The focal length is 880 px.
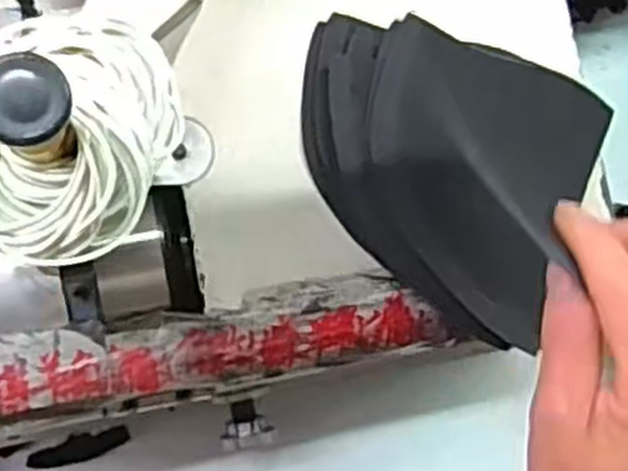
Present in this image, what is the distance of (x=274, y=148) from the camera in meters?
0.448

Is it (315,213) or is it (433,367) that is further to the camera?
(433,367)

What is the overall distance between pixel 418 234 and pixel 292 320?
2.95 inches

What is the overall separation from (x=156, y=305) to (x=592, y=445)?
214mm

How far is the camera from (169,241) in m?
0.430

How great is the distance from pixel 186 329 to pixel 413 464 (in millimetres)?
216

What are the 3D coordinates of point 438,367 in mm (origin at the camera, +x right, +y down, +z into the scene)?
(79, 84, 571)

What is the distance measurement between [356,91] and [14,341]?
206 mm

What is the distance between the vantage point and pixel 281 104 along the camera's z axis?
1.477ft

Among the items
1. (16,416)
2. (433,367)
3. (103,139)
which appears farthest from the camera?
(433,367)

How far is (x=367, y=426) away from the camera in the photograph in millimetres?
575

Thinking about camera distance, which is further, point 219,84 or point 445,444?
point 445,444

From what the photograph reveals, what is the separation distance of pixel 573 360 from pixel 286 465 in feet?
0.963

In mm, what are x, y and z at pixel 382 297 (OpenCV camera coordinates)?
(34, 31, 449)

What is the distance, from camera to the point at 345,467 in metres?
0.574

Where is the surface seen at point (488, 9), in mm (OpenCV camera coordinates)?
(93, -121, 476)

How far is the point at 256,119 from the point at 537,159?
0.142 meters

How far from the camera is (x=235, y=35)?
443mm

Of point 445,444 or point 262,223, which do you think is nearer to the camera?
point 262,223

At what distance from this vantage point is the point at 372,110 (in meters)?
0.439

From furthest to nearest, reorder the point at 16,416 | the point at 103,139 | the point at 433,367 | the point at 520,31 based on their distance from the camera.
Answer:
1. the point at 433,367
2. the point at 520,31
3. the point at 16,416
4. the point at 103,139

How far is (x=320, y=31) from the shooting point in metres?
0.453

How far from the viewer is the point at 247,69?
44.5cm
